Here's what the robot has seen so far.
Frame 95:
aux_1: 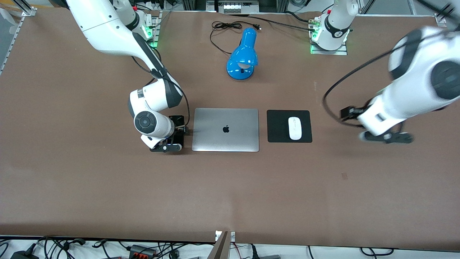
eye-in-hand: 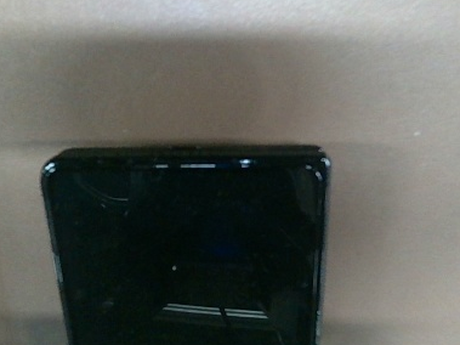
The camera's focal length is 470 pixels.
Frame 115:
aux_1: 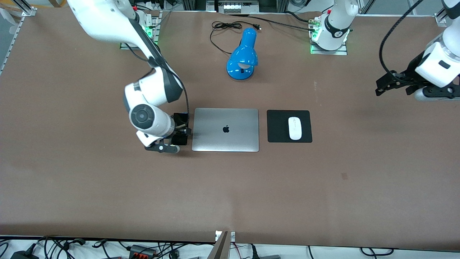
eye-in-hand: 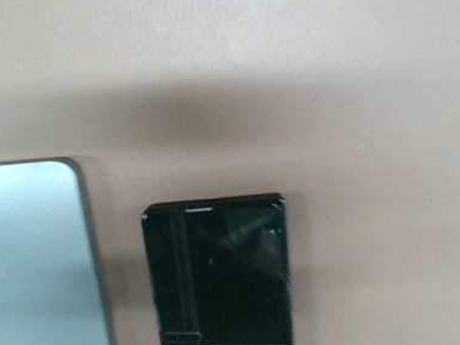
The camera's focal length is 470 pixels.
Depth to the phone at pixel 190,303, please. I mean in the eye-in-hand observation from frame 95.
From the lens, the phone at pixel 190,303 is about 12.0 centimetres away.
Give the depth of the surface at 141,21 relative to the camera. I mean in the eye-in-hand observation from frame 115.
The camera sees the surface at 141,21 at a depth of 21.1 centimetres.
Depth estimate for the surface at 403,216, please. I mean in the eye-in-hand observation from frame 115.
Relative to the camera, the surface at 403,216 sits at a depth of 23.1 centimetres.
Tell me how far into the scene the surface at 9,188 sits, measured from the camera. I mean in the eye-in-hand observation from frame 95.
The distance from the camera to the surface at 9,188 comes out to 14.1 centimetres.
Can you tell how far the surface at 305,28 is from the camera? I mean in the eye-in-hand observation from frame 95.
From the lens, the surface at 305,28 is about 12.6 centimetres away.
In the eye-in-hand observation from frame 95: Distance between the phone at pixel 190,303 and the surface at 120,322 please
The direct distance between the phone at pixel 190,303 and the surface at 120,322 works out to 2.0 centimetres.
